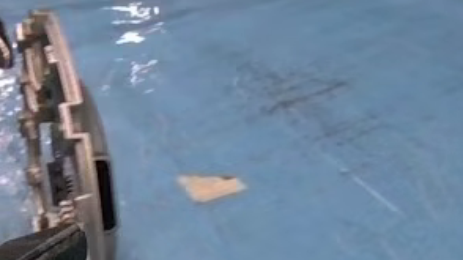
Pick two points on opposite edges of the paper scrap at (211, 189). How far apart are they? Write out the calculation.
Actual size ≈ 2.9 cm
Opposite edges: (183, 189), (244, 189)
Size in the image = 244 − 183 = 61 px
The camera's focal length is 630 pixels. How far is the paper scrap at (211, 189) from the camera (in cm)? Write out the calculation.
Depth = focal length × actual size / size in the image = 630 × 2.9 / 61 = 30.0 cm
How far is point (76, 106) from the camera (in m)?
0.149
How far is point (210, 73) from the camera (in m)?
0.406
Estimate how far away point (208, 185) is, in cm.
29.5
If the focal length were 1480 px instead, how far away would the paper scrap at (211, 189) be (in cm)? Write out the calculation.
Depth = focal length × actual size / size in the image = 1480 × 2.9 / 61 = 70.4 cm
